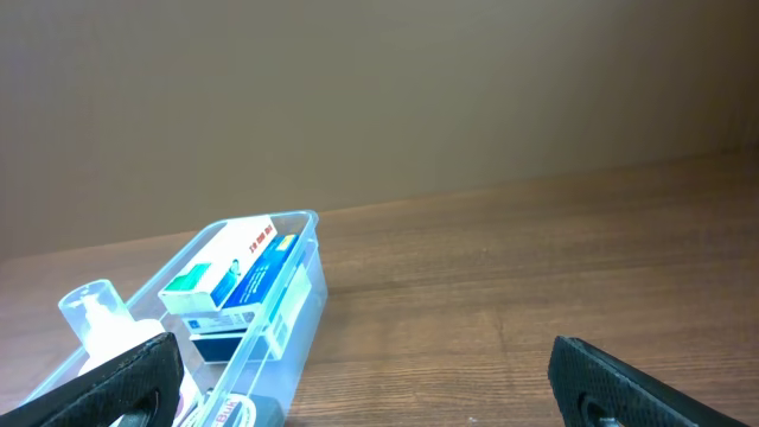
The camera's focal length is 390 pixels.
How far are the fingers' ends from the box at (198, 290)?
0.254 m
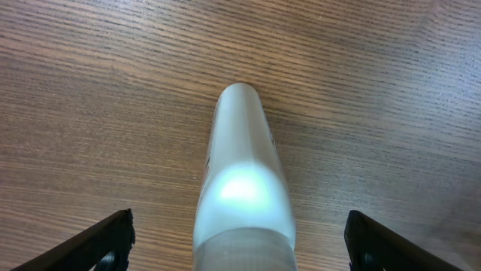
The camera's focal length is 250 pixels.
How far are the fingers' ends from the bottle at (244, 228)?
0.032 m
